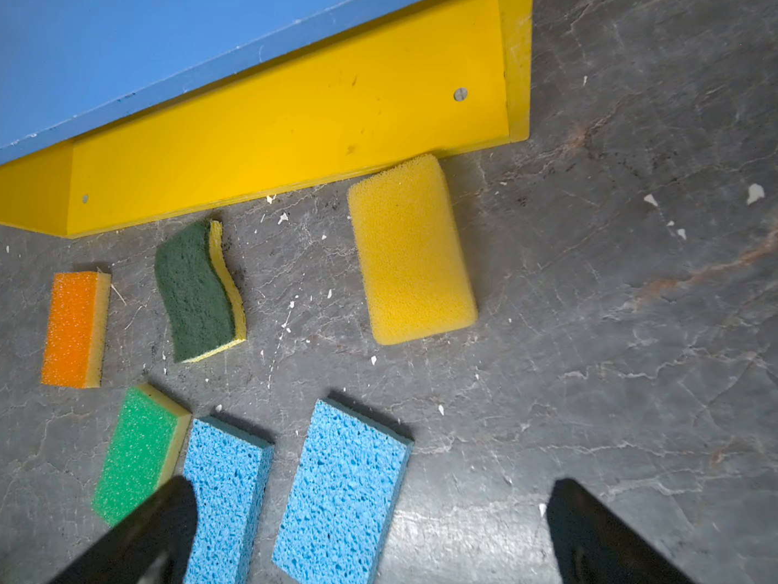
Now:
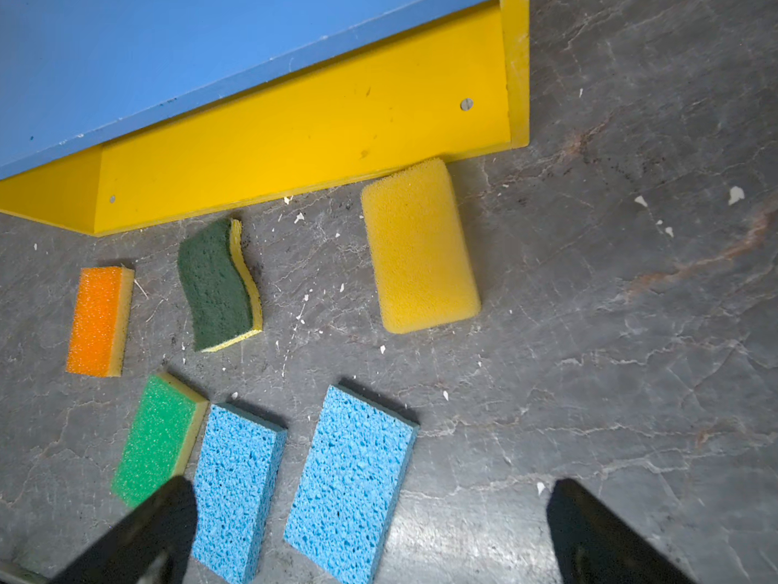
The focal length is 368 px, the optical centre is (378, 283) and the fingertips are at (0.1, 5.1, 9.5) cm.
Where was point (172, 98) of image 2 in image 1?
[130, 94]
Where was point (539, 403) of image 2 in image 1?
[541, 419]
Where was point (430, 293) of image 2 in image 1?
[423, 301]
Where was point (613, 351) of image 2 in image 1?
[620, 364]
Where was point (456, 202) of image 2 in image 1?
[451, 202]
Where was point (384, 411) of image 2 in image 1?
[376, 428]
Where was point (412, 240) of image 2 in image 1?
[403, 244]
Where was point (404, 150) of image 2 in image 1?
[394, 145]
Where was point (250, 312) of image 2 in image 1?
[232, 321]
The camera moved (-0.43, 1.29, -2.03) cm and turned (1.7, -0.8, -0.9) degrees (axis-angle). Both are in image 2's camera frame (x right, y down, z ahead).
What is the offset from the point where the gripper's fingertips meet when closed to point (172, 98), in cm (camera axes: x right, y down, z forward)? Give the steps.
Same point in image 1: (130, 94)
Lens distortion: small
With the camera's turn undone = (130, 94) rotated by (-1.7, 0.8, 0.9) degrees = (144, 106)
Parallax in x = 144 - 172 = -28 px
Pixels from centre = 144 - 378 = -234 px
Depth = (focal length · move right - pixels from centre · move ahead) / parallax = (368 · (-0.43) - (-234) · (-2.03)) / (-28) = (-158.24 - 475.02) / (-28) = -633.26 / (-28) = 22.6 cm
Right of the camera ≈ -12.6 cm
Down from the camera ≈ -10.6 cm
From the fingertips = (right, down, depth) - fingertips = (-12.6, -10.6, 22.6) - (0.1, 5.1, 9.5) = (-12.7, -15.7, 13.1) cm
Is that point where the fingertips would close? no
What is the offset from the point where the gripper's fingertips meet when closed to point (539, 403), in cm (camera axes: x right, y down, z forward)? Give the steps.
Same point in image 1: (541, 419)
Lens distortion: small
With the camera's turn undone = (541, 419) rotated by (-1.7, 0.8, 0.9) degrees = (547, 435)
Parallax in y = 435 - 403 = 32 px
Pixels from centre = 435 - 283 = 152 px
Depth = (focal length · move down - pixels from centre · move ahead) / parallax = (368 · 1.29 - 152 · (-2.03)) / 32 = (474.72 - (-308.56)) / 32 = 783.28 / 32 = 24.5 cm
Right of the camera ≈ 10.8 cm
Down from the camera ≈ 7.4 cm
From the fingertips = (right, down, depth) - fingertips = (10.8, 7.4, 24.5) - (0.1, 5.1, 9.5) = (10.7, 2.3, 15.0) cm
Is that point where the fingertips would close? no
